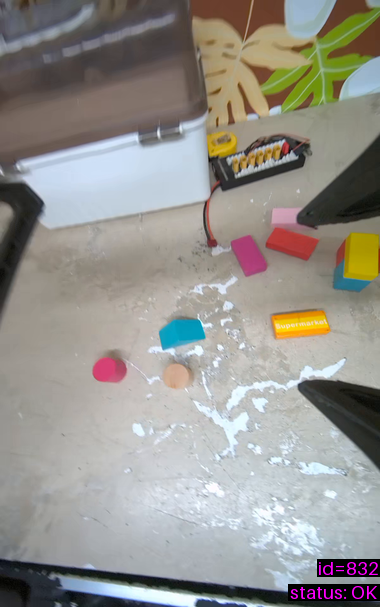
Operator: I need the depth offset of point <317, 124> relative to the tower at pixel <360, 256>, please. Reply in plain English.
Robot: In this image, point <317, 124> is behind the tower at pixel <360, 256> by roughly 16.3 cm.
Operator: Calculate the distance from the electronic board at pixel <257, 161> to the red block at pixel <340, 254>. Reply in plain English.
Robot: A straight line from the electronic board at pixel <257, 161> to the red block at pixel <340, 254> would be 22.7 cm long.
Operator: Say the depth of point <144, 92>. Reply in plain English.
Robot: In this image, the depth of point <144, 92> is roughly 23.6 cm.
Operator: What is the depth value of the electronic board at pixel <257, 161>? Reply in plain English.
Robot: The range from the camera to the electronic board at pixel <257, 161> is 38.3 cm.
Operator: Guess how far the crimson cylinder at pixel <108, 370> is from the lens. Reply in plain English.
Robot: The distance between the lens and the crimson cylinder at pixel <108, 370> is 26.7 cm.
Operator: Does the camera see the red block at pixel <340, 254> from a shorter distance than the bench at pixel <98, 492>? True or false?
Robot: false
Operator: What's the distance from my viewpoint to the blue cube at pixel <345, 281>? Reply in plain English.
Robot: The blue cube at pixel <345, 281> lies at roughly 26.5 cm from the camera.
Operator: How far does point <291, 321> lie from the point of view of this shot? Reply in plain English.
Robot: Point <291, 321> sits 26.5 cm from the camera.
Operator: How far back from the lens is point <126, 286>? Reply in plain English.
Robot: The estimated depth of point <126, 286> from the camera is 34.7 cm.
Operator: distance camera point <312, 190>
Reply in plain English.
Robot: The camera sees point <312, 190> at a depth of 35.4 cm.
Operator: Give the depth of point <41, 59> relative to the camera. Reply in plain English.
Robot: Judging by eye, point <41, 59> is 21.3 cm from the camera.
